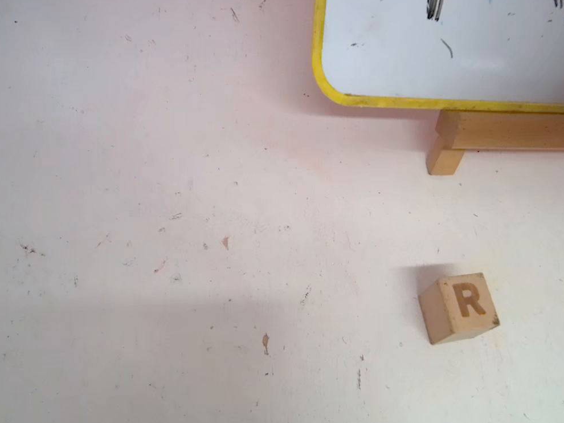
Q1. If the image were mistakenly rotated 180 degrees, which side of centre would the wooden block at 458,304 land on, right or left?
A1. left

Q2. Which way should the camera pan to push the wooden block at 458,304 further from the centre of the view, right or left?
A2. left

